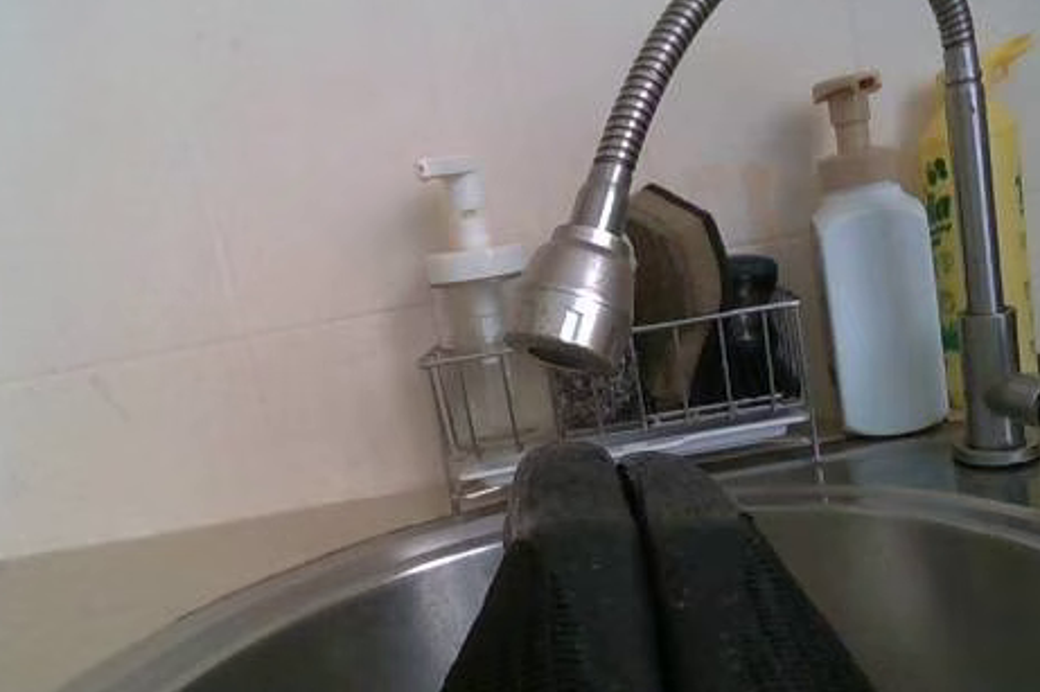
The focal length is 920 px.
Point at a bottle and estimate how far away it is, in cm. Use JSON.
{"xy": [869, 226], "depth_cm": 46.5}
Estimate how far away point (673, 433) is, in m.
0.477
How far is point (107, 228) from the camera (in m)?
0.535
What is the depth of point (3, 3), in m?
0.513
